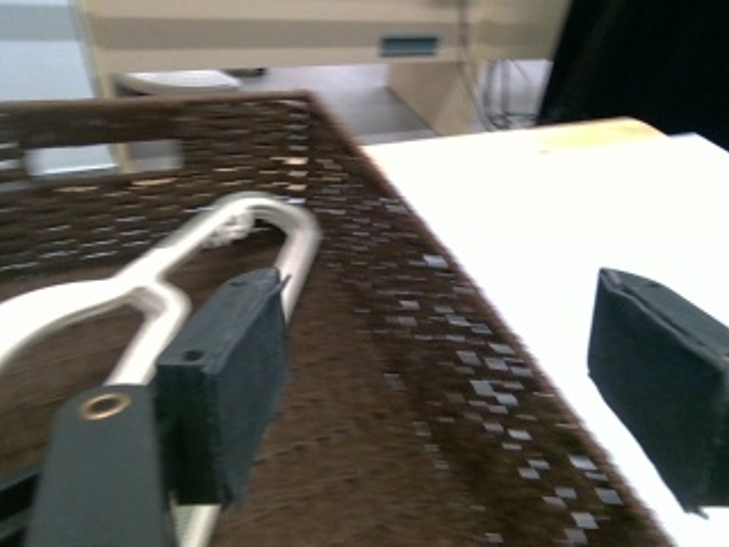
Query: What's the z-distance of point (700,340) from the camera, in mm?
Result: 72 millimetres
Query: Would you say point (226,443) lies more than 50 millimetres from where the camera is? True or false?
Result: True
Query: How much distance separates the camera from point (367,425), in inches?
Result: 11.1 inches
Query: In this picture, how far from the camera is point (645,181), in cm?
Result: 55.7 centimetres
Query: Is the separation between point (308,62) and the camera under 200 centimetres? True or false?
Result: True
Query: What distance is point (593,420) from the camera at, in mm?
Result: 308 millimetres
